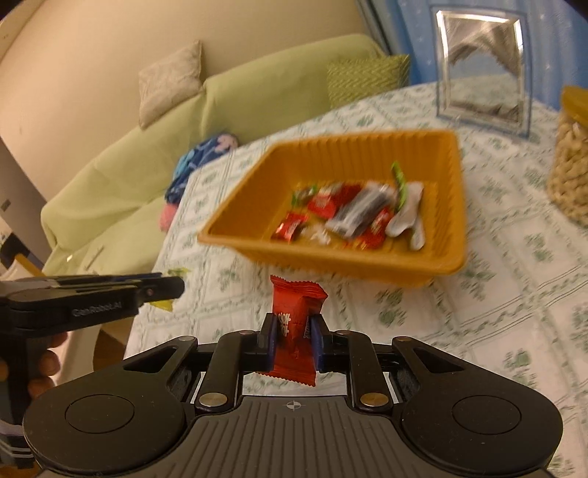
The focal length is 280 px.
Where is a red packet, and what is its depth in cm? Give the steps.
Position in the image: (297, 301)
Edges: (286, 379), (299, 281)
Apparent size = sqrt((299 - 286)**2 + (379 - 281)**2) = 99 px
True size ~ 5.2 cm
Depth = focal length * true size / apparent size = 280 * 5.2 / 99 = 14.7 cm
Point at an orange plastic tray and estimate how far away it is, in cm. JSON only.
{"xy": [243, 224], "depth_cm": 34.3}
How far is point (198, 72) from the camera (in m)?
1.20
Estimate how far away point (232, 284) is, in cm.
32.7
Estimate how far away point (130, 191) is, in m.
1.53
